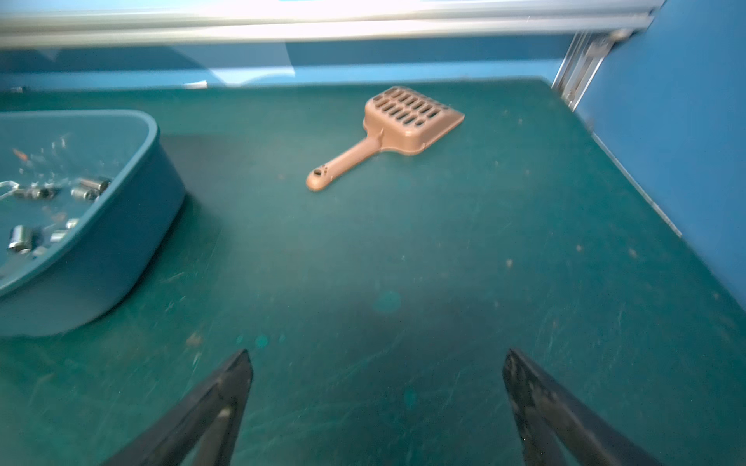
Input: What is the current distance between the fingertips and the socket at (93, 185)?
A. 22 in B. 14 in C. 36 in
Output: B
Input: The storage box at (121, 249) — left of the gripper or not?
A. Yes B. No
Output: A
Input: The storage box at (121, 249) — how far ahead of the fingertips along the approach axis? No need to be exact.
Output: 4 in
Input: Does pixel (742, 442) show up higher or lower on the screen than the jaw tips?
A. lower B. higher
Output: A
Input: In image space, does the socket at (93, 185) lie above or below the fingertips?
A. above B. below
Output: A
